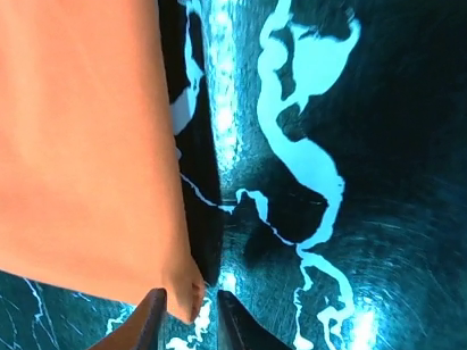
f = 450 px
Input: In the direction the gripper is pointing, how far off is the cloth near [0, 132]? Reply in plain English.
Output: The along-axis distance from the fingertips to the cloth near [0, 132] works out to 1.8 inches.
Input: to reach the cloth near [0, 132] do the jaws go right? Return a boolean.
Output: false
